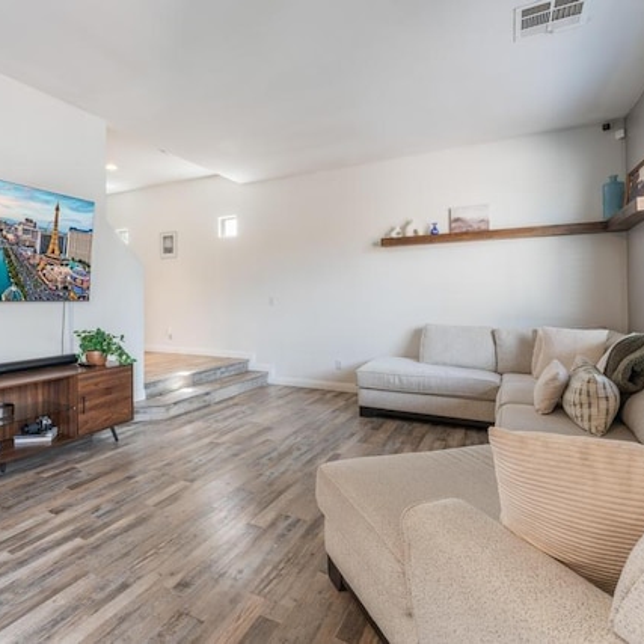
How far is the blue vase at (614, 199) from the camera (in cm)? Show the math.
Edge pixels: (611, 175), (610, 218)
Real size ~ 37.6 cm
Size in pixels = sqrt((611 - 610)**2 + (218 - 175)**2) = 43 px
Focal length ~ 430 px
Distance from the camera = focal length * real size / size in pixels = 430 * 37.6 / 43 = 376.0 cm
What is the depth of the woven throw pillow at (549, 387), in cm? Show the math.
Edge pixels: (560, 361), (539, 413)
Real size ~ 32.9 cm
Size in pixels = sqrt((560 - 539)**2 + (413 - 361)**2) = 56 px
Distance from the camera = focal length * real size / size in pixels = 430 * 32.9 / 56 = 252.6 cm
